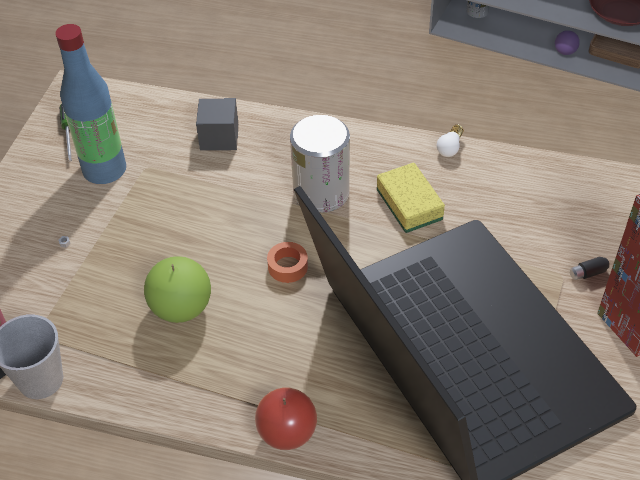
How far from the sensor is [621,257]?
3.592 feet

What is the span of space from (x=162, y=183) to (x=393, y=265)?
337 mm

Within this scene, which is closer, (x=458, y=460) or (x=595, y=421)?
(x=458, y=460)

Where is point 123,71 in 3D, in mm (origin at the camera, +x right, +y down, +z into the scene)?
(-542, -465, 2760)

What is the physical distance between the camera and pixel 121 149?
4.357 ft

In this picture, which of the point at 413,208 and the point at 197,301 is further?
the point at 413,208

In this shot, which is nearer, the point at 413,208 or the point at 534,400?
the point at 534,400

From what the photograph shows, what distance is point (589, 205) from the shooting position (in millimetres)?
1297

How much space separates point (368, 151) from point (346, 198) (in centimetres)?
10.2

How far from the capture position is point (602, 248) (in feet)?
4.104

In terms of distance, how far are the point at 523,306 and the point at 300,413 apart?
311 mm

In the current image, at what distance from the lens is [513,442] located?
1.064 meters

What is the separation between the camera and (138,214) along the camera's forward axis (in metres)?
1.300

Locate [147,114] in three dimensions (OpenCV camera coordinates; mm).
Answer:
(-246, -179, 1424)

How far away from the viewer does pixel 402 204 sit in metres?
1.266

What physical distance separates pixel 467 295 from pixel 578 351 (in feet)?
0.470

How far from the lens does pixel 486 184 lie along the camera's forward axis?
1325 mm
